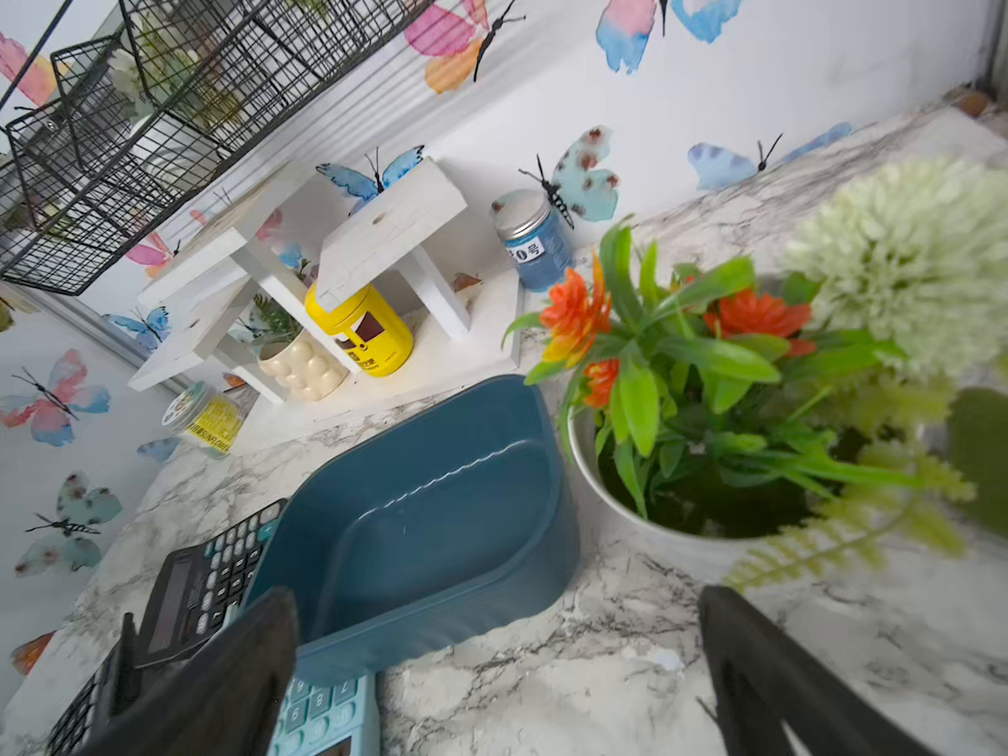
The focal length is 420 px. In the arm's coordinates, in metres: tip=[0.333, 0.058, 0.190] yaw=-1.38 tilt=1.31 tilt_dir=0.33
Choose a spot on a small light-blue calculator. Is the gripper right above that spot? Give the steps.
Small light-blue calculator: pixel (327, 715)
Going straight down, the gripper lands at: (669, 748)
Error right in the picture ≈ -0.205 m
Error up in the picture ≈ 0.022 m
Picture right, in the arm's axes = (cos(yaw), sin(yaw)) = (cos(-1.38), sin(-1.38)) = (0.190, -0.982)
Picture up, in the arm's axes = (-sin(yaw), cos(yaw)) = (0.982, 0.190)
Move = error right · picture right + error up · picture up = -0.205 · (0.190, -0.982) + 0.022 · (0.982, 0.190) = (-0.017, 0.205) m
New position = tip + move = (0.333, 0.058) + (-0.017, 0.205) = (0.316, 0.263) m
Distance to move = √((-0.017)² + 0.205²) = 0.206 m
Lined up (within 0.02 m)? 0.206 ≥ 0.02, so no
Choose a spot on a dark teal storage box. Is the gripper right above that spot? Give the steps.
Dark teal storage box: pixel (423, 547)
Going straight down, the gripper lands at: (669, 748)
Error right in the picture ≈ -0.163 m
Error up in the picture ≈ 0.131 m
Picture right, in the arm's axes = (cos(yaw), sin(yaw)) = (cos(-1.38), sin(-1.38)) = (0.190, -0.982)
Picture up, in the arm's axes = (-sin(yaw), cos(yaw)) = (0.982, 0.190)
Move = error right · picture right + error up · picture up = -0.163 · (0.190, -0.982) + 0.131 · (0.982, 0.190) = (0.098, 0.185) m
New position = tip + move = (0.333, 0.058) + (0.098, 0.185) = (0.431, 0.243) m
Distance to move = √(0.098² + 0.185²) = 0.209 m
Lined up (within 0.02 m)? 0.209 ≥ 0.02, so no
